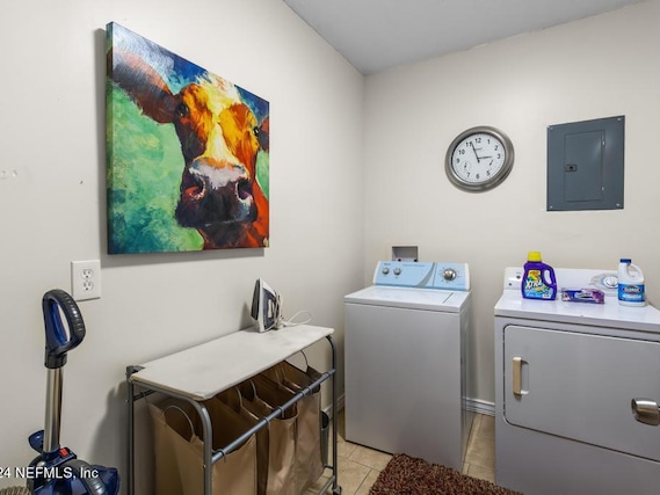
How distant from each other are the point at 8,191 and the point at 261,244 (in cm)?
95

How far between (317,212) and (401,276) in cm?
74

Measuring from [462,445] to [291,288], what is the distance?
1.25m

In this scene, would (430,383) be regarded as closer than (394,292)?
Yes

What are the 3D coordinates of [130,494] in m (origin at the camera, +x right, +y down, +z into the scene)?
(-0.67, 0.83, 1.16)

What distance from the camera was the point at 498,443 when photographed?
1.70 m

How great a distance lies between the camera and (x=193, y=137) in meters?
1.34

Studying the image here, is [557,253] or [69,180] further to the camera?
[557,253]

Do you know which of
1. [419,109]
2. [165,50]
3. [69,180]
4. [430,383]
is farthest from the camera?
[419,109]

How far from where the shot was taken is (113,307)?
1140 mm

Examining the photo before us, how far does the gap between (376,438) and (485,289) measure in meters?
1.21

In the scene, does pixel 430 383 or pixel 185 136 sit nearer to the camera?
pixel 185 136

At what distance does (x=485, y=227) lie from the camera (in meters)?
2.35

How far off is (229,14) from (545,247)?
7.24 ft

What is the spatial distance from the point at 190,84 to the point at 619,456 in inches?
93.6

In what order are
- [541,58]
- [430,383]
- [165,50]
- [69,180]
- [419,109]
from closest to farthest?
[69,180] → [165,50] → [430,383] → [541,58] → [419,109]

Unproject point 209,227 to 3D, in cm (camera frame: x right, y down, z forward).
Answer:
(-50, -8, 144)

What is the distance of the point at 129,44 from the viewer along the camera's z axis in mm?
1128

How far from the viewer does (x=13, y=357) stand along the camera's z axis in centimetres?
93

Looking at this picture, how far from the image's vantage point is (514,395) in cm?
165

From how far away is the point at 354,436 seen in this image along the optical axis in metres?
2.07

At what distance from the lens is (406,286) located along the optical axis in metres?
2.31

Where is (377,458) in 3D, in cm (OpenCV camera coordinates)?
(27, 120, 194)
